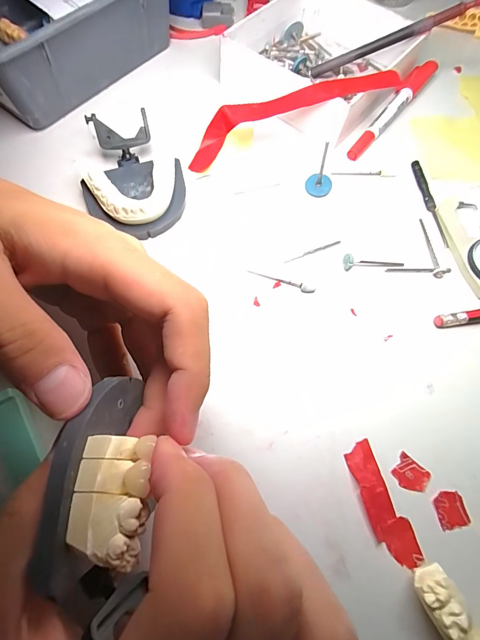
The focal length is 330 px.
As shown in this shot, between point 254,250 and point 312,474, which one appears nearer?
point 312,474

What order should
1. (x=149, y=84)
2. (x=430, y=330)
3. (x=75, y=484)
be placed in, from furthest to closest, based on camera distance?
(x=149, y=84) > (x=430, y=330) > (x=75, y=484)

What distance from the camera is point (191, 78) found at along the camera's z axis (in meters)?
0.318

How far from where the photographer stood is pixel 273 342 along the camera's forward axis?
0.692ft

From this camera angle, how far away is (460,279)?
227 millimetres

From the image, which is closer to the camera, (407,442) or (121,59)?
(407,442)

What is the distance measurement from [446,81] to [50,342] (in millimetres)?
392

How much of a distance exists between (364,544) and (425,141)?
28.5 centimetres

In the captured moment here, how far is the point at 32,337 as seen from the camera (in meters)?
0.105

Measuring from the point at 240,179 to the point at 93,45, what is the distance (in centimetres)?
15.6

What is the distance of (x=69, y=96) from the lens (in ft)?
0.833

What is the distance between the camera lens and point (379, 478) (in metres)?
0.183

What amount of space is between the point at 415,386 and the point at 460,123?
235 mm

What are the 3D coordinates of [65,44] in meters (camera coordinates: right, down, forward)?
(-0.125, -0.197, 0.220)

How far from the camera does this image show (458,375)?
20.8 centimetres

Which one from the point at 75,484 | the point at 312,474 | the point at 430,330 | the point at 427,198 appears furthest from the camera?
the point at 427,198

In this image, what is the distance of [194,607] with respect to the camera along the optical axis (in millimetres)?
75

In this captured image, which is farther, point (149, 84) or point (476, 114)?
point (149, 84)

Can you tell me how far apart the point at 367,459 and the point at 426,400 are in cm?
5.0

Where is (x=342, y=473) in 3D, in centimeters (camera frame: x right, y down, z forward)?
(5.4, 8.0, 18.5)

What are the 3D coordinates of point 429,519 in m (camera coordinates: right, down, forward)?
(0.094, 0.099, 0.179)

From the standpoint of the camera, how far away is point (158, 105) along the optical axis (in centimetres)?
34.2

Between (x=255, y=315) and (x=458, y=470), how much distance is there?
13.6 cm
